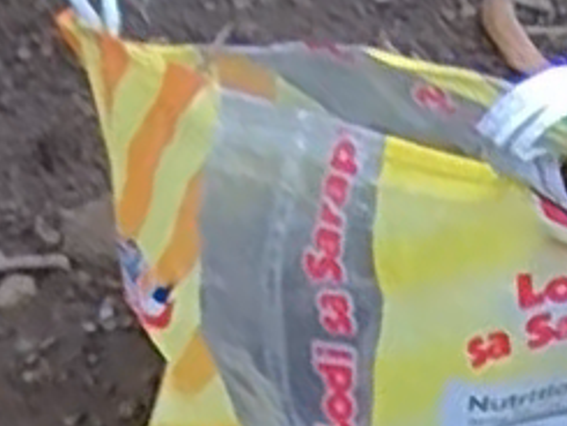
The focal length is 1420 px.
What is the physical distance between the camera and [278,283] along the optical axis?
23.30 inches

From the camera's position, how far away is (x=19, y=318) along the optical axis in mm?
907

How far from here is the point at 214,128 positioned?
61.6 cm

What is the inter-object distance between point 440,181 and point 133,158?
0.205 m

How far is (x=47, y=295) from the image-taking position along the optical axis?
0.913 metres

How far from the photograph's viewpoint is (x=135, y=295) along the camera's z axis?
702 millimetres

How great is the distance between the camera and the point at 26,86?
1.072 meters

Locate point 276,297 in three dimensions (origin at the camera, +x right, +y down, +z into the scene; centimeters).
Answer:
(-0.3, 3.5, 59.5)

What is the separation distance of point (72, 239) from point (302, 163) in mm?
389

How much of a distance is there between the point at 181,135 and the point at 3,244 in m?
0.340

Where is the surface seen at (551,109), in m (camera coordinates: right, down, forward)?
(0.078, -0.030, 0.412)

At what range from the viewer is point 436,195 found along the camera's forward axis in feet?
1.767

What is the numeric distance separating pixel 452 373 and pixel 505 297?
0.130 feet

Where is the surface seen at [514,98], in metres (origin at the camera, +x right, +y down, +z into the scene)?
(0.068, -0.033, 0.412)

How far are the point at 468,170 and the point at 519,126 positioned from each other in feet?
0.396

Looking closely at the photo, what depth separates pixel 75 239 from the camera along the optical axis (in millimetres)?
935

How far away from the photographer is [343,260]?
569 mm

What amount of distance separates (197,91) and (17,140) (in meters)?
0.419
